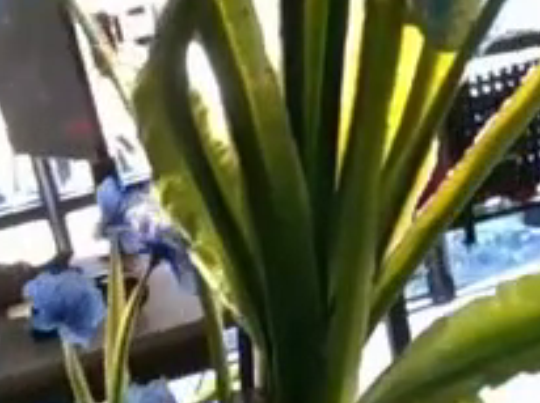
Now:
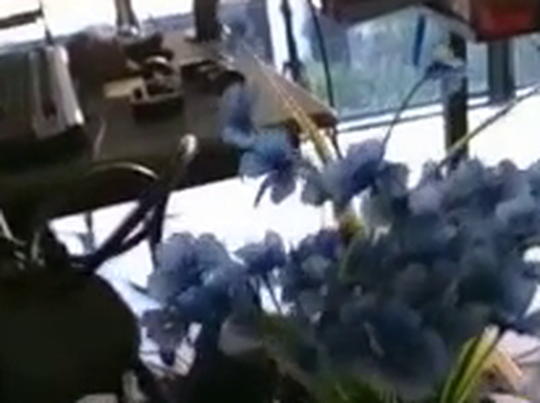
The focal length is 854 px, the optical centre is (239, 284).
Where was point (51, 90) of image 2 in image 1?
out of view
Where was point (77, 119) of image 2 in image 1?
out of view
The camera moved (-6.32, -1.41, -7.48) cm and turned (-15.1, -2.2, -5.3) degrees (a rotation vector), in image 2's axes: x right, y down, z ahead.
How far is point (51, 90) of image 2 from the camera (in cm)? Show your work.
Same point in image 1: out of view, so can't triangulate
Depth by eye ≈ 106.5 cm
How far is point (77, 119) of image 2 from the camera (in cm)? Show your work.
Same point in image 1: out of view, so can't triangulate
Depth by eye ≈ 94.9 cm
